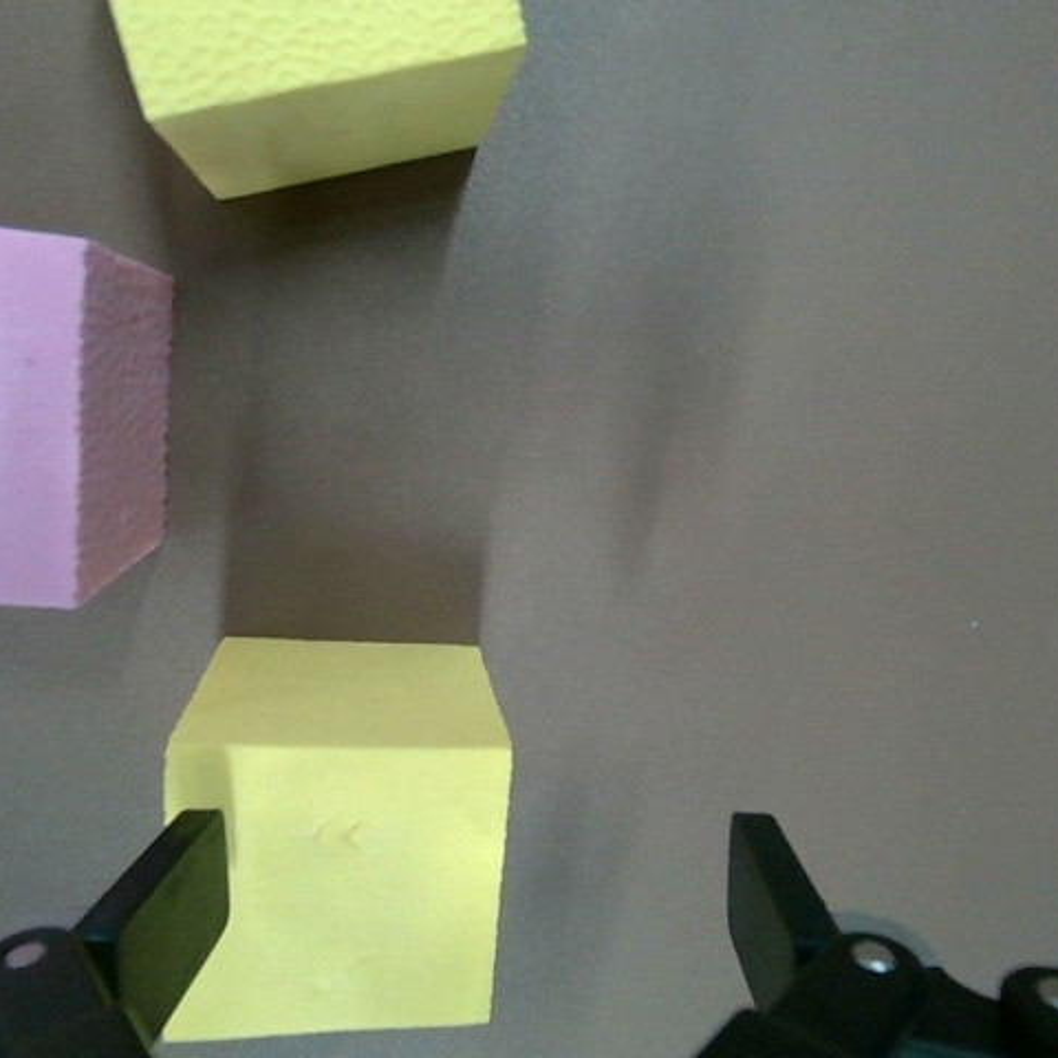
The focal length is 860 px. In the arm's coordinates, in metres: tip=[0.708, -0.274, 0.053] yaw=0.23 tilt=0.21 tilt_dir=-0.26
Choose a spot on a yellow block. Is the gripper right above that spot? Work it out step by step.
Yellow block: pixel (338, 849)
Going straight down, the gripper lands at: (478, 861)
Offset right in the picture: about -0.026 m
Offset up in the picture: about 0.006 m
Picture right, in the arm's axes = (cos(yaw), sin(yaw)) = (cos(0.23), sin(0.23)) = (0.974, 0.228)
Picture up, in the arm's axes = (-sin(yaw), cos(yaw)) = (-0.228, 0.974)
Move = offset right * picture right + offset up * picture up = -0.026 * (0.974, 0.228) + 0.006 * (-0.228, 0.974) = (-0.027, 0.000) m
Target = tip + move = (0.708, -0.274) + (-0.027, 0.000) = (0.681, -0.274) m
Distance to move = sqrt((-0.027)^2 + 0.000^2) = 0.027 m
Lined up (within 0.02 m)? 0.027 >= 0.02, so no
